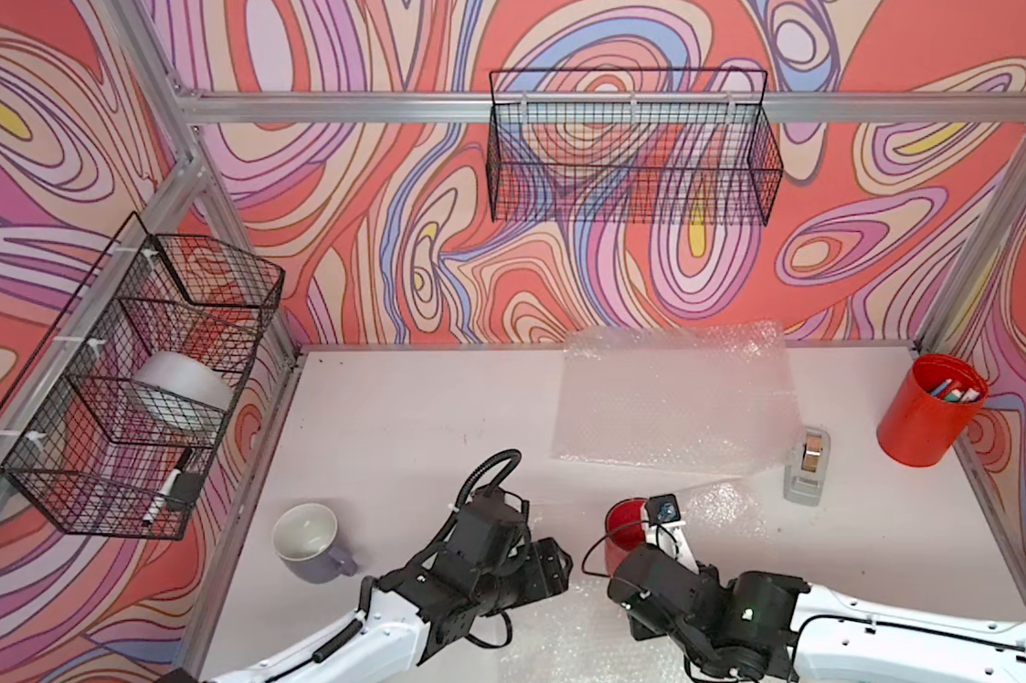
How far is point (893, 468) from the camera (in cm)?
106.3
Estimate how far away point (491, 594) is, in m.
0.706
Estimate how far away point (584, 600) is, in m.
0.925
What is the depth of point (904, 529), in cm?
99.9
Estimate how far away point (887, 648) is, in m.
0.489
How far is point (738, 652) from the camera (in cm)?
54.4
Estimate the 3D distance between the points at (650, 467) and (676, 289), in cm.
33.6
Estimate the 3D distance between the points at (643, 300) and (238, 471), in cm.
74.2
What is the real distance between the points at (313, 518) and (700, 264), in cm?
72.9
